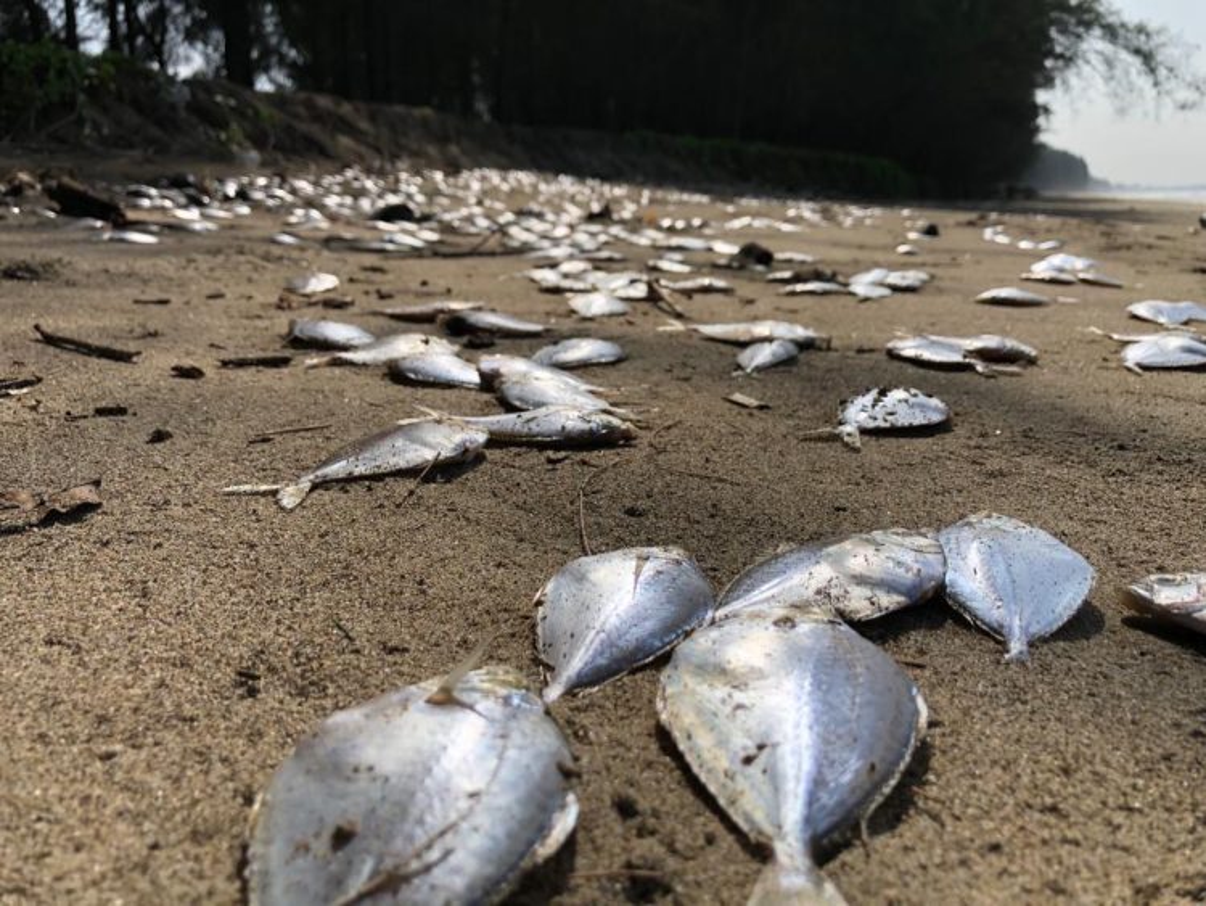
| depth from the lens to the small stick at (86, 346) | 0.97 meters |
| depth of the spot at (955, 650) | 0.62 meters |
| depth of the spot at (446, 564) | 0.68 meters |
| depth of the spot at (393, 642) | 0.61 meters |
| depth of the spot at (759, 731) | 0.54 meters |
